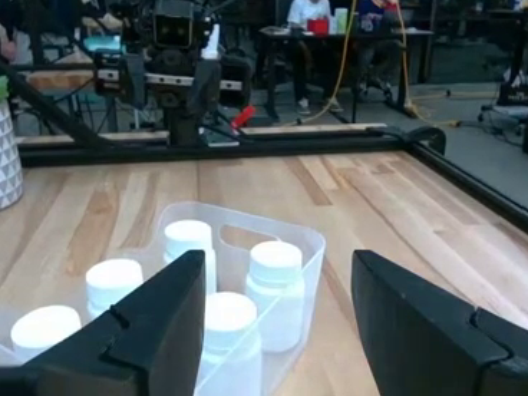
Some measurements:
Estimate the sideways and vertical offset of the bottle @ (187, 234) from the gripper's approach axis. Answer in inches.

2.1 left; 3.7 down

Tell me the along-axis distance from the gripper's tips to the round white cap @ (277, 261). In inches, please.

7.2

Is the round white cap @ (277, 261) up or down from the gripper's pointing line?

down

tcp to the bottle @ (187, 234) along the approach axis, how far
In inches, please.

8.8

